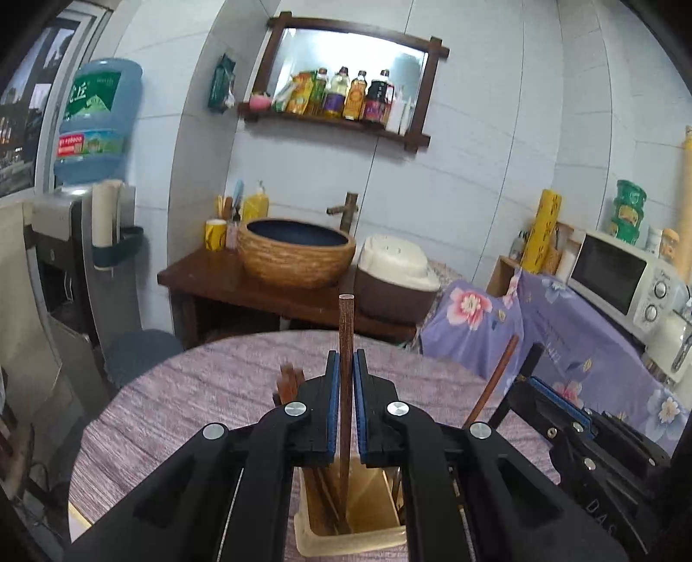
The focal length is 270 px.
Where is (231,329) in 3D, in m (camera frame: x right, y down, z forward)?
(-0.414, 0.140, 0.881)

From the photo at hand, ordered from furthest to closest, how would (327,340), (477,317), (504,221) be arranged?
(504,221) > (477,317) > (327,340)

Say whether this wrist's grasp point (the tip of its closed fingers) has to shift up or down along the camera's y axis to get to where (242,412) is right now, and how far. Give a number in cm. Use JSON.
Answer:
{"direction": "down", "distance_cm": 14.9}

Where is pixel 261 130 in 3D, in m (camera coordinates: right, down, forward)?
(-0.347, -0.651, 0.904)

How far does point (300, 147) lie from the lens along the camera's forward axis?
93.8 centimetres

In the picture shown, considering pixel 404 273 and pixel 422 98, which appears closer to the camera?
pixel 404 273

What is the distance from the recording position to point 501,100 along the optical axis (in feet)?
2.655

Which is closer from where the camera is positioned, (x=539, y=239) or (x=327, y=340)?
(x=327, y=340)

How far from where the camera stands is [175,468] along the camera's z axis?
0.155 ft

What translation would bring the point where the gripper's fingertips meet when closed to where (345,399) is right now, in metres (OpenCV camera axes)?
(0.000, 0.016, -0.013)

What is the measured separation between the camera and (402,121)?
83.4cm

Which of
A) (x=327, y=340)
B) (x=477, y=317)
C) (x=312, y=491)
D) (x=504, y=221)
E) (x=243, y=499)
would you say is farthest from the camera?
(x=504, y=221)

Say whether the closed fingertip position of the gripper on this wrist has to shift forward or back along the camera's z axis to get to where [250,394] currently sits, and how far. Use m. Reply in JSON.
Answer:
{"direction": "forward", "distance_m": 0.252}

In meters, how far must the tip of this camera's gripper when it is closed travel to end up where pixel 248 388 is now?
0.332

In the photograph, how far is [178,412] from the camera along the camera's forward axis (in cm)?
30.3

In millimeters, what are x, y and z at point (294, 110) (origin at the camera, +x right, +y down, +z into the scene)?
(-193, -661, 801)

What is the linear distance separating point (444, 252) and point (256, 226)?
0.787 metres

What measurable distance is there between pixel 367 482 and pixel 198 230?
0.968 m

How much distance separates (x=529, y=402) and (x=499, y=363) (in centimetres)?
9.7

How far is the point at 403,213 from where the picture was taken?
104.7cm

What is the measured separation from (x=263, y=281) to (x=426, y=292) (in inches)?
17.74

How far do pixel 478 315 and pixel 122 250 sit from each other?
1.028 meters

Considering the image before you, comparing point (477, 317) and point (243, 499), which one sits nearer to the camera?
point (243, 499)

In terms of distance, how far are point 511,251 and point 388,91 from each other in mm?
891

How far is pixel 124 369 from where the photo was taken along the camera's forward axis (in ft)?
1.906

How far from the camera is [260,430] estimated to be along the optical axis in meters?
0.068

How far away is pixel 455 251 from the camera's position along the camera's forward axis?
1.107m
